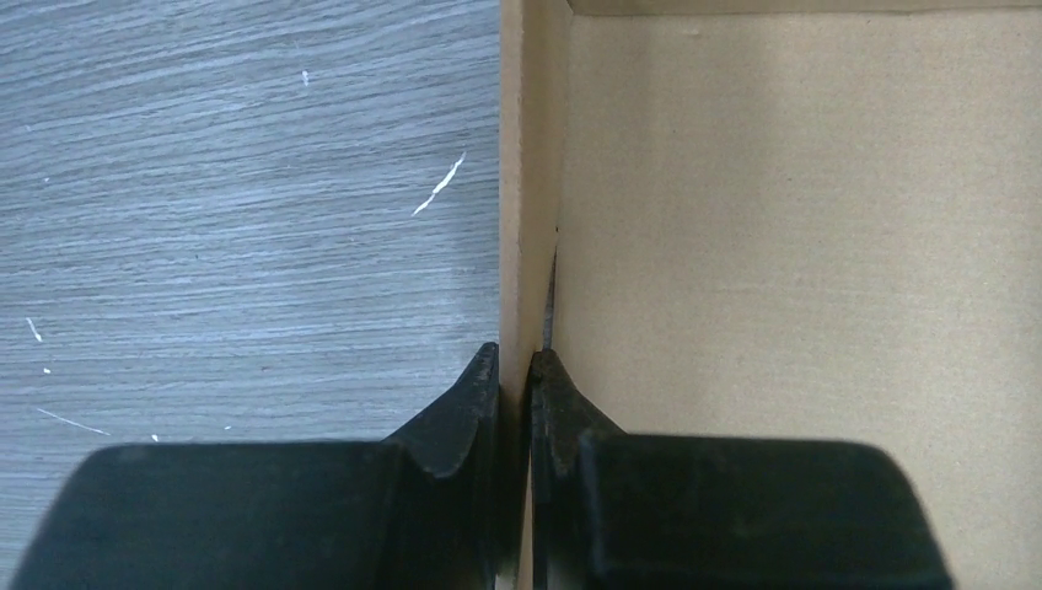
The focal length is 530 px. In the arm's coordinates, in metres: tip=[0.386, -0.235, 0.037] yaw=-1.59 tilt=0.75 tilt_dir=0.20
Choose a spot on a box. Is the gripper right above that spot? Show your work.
Box: pixel (772, 154)
Where the gripper would land: (525, 346)
Gap right in the picture ≈ 0.068 m
Gap up in the picture ≈ 0.056 m
Picture right, in the arm's axes = (cos(yaw), sin(yaw)) = (cos(-1.59), sin(-1.59)) = (-0.019, -1.000)
Picture up, in the arm's axes = (-sin(yaw), cos(yaw)) = (1.000, -0.019)
Move = gap right · picture right + gap up · picture up = 0.068 · (-0.019, -1.000) + 0.056 · (1.000, -0.019) = (0.055, -0.069) m
New position = tip + move = (0.386, -0.235) + (0.055, -0.069) = (0.441, -0.304) m
Length of the move = √(0.055² + (-0.069)²) = 0.088 m
Lined up (within 0.02 m)? 0.088 ≥ 0.02, so no
